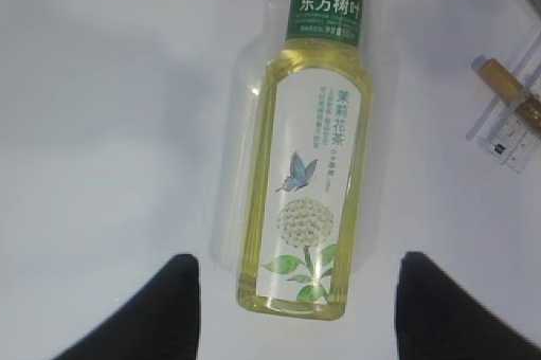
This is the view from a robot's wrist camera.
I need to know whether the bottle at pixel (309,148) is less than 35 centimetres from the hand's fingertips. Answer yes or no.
Yes

